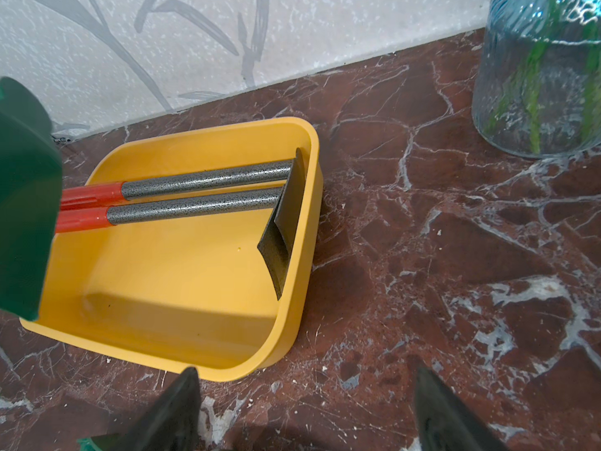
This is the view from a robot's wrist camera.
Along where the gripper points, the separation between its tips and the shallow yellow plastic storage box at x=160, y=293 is 21.4 cm.
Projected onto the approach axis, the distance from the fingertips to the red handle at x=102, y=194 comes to 26.3 cm.
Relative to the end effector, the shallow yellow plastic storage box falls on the left.
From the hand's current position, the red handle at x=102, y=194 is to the left.
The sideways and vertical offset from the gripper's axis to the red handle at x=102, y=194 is 25.7 cm left and 4.3 cm down.
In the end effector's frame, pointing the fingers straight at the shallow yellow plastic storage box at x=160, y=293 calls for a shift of 18.4 cm left and 14.7 cm down.
